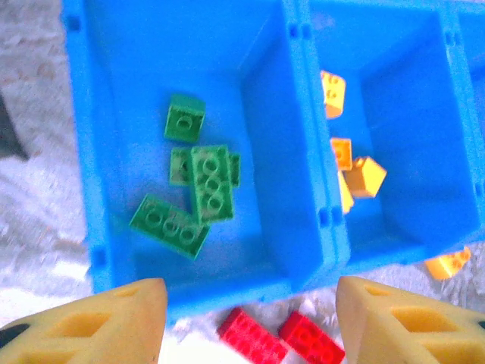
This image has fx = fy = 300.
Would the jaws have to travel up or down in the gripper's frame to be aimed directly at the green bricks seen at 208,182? Down.
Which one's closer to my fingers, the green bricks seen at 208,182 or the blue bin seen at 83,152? The blue bin.
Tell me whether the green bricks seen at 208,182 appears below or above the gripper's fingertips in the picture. Above.
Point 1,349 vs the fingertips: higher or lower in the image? Lower.
